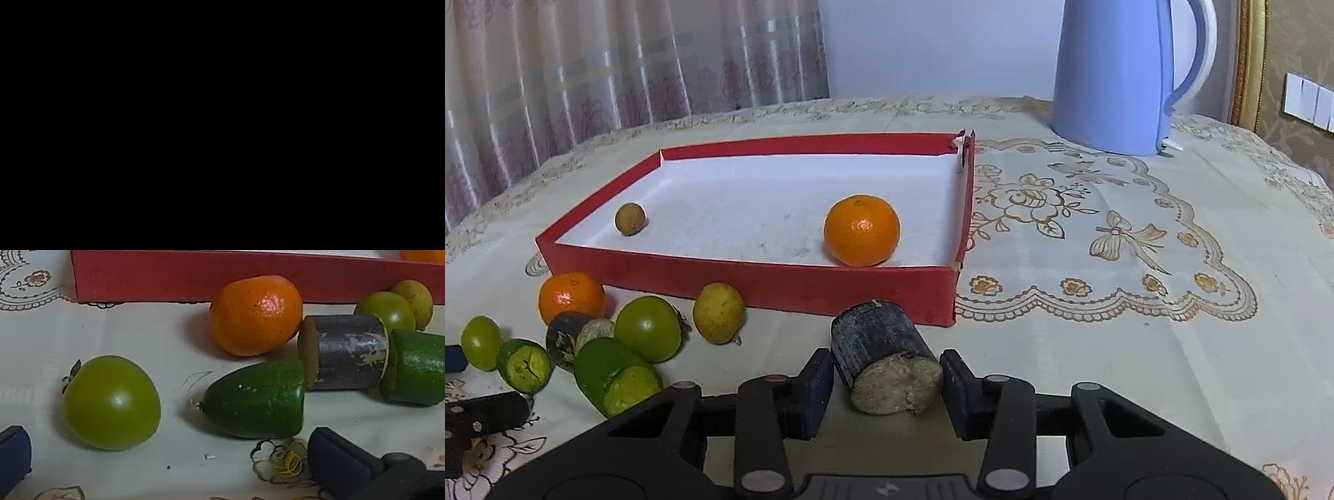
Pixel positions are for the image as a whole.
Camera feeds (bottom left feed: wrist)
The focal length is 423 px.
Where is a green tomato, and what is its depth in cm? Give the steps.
Position in the image: (110, 402)
Edge pixels: (62, 402), (160, 402)
Apparent span = 160 - 62 = 98 px
Actual span ~ 3.6 cm
Distance from the camera = focal length * actual span / apparent span = 423 * 3.6 / 98 = 15.5 cm
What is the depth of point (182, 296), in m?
0.24
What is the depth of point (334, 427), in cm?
16.5
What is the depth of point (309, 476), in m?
0.14
